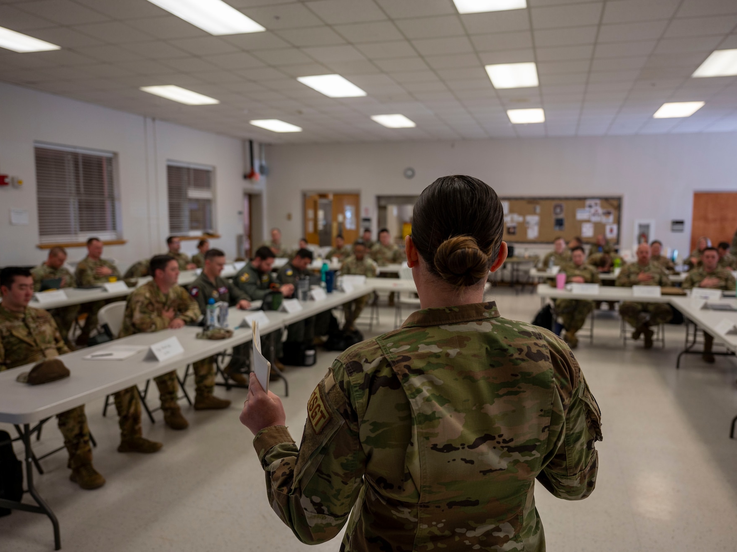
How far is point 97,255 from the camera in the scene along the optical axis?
7019 millimetres

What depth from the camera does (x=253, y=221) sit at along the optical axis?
42.4 feet

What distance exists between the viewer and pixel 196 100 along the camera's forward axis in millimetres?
7746

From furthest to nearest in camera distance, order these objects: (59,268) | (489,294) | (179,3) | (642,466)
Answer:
(489,294), (59,268), (179,3), (642,466)

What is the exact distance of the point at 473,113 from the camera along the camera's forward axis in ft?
27.5

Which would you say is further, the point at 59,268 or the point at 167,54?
the point at 59,268

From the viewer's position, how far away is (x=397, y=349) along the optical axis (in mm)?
928

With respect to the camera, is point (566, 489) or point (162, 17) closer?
point (566, 489)

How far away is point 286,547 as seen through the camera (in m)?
2.53

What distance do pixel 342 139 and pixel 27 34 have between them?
7.13 m

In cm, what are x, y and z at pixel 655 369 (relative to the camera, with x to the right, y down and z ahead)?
(297, 97, 532)

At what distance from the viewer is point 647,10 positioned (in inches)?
159

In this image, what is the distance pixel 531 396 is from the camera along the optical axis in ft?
3.12

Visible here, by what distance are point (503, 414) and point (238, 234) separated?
11385 mm

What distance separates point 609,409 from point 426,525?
3.85 meters

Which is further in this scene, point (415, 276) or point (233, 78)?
point (233, 78)

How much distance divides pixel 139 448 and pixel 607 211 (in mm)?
9967

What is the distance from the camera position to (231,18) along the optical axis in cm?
451

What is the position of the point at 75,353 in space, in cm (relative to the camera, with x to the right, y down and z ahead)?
(-175, 47, 321)

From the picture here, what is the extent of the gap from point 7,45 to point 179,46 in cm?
177

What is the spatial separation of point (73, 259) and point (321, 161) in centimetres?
606

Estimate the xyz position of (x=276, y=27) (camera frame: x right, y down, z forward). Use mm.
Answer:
(-808, -2194, 4663)

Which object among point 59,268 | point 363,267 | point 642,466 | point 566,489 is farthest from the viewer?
point 363,267
